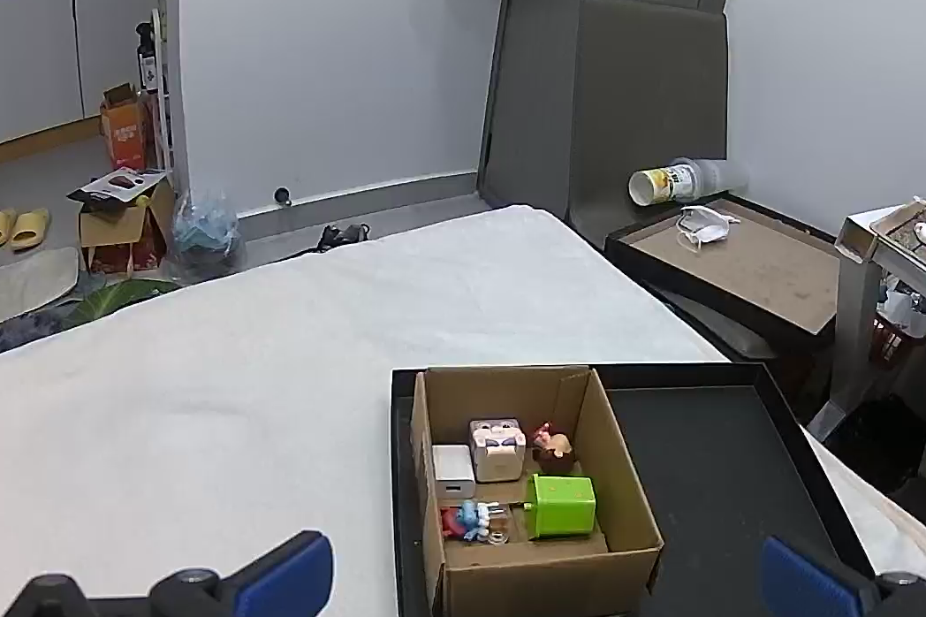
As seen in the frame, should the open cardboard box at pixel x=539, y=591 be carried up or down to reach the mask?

up

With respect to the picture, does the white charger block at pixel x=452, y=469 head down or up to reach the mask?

up

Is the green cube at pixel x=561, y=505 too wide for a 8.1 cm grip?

No

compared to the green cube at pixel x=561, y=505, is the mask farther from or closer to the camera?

farther

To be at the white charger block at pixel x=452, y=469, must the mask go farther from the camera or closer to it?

closer

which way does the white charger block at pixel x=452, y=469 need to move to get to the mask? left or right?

right

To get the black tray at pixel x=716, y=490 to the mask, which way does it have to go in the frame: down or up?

up

